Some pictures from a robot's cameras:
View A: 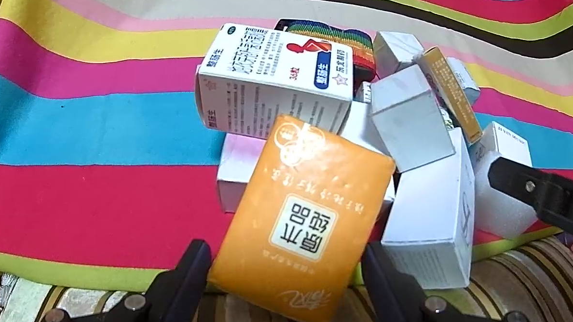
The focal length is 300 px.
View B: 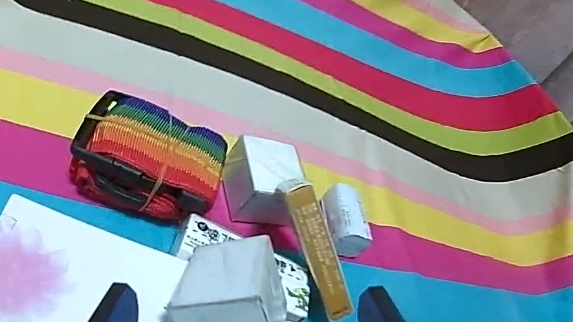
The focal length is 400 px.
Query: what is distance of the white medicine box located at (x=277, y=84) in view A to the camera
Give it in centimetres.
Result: Judging by eye, the white medicine box located at (x=277, y=84) in view A is 11.9 centimetres from the camera.
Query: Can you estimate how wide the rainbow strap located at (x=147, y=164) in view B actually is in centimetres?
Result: Side to side, the width of the rainbow strap located at (x=147, y=164) in view B is about 8.0 centimetres.
